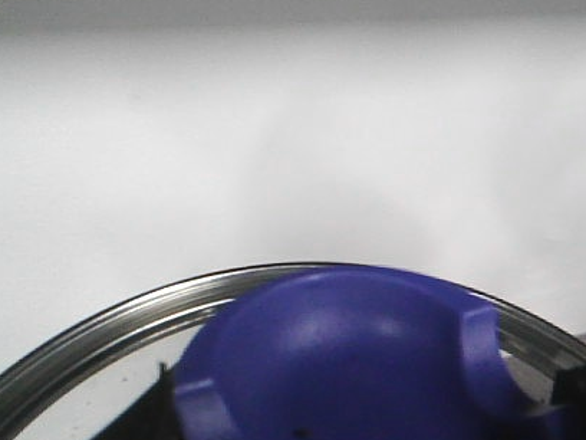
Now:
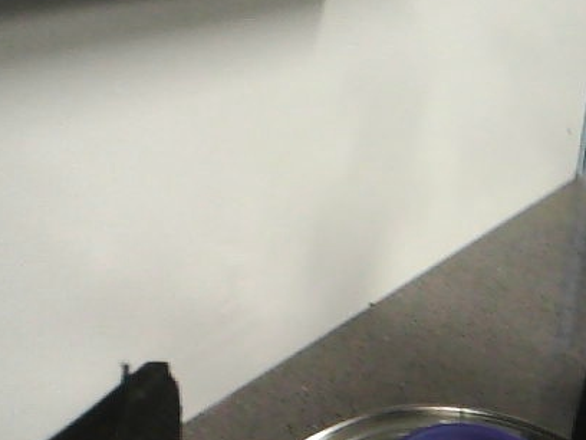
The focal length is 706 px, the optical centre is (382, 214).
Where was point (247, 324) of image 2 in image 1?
[546, 294]
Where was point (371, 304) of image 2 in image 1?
out of view
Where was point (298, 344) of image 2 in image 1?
[580, 327]
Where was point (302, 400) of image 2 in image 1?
hidden
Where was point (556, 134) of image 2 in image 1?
out of view
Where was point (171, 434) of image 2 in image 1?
on the gripper
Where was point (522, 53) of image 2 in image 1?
out of view
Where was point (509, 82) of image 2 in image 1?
out of view
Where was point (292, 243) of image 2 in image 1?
out of view
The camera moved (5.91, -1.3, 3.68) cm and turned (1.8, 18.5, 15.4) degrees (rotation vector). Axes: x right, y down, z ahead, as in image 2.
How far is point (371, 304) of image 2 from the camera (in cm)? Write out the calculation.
In image 1: out of view, so can't triangulate
Estimated depth ≈ 61.2 cm
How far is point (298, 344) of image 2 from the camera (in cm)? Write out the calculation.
In image 1: (580, 327)
Lens distortion: small
With the camera's turn undone = (580, 327) rotated by (-1.8, -18.5, -15.4) degrees = (375, 320)
Disparity in x = 375 - 298 = 77 px
Pixels from centre = 375 - 382 = -7 px
Depth = (focal length · move right - pixels from centre · move ahead) / disparity = (706 · 5.91 - (-7) · 3.68) / 77 = (4172.46 - (-25.76)) / 77 = 4198.22 / 77 = 54.5 cm
